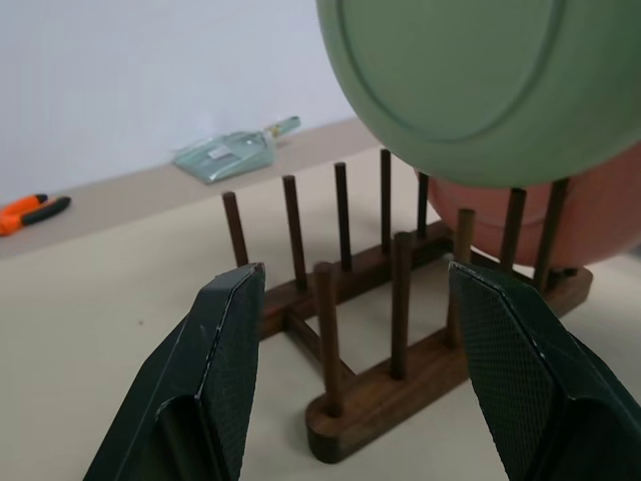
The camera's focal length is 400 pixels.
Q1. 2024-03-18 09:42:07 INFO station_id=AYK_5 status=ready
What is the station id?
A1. AYK_5

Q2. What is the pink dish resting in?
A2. the wooden rack

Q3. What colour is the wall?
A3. white

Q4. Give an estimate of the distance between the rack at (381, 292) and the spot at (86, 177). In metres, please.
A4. 0.464 meters

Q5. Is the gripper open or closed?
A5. open

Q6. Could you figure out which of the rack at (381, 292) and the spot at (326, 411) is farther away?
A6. The rack at (381, 292)

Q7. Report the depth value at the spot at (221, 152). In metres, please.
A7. 0.569 meters

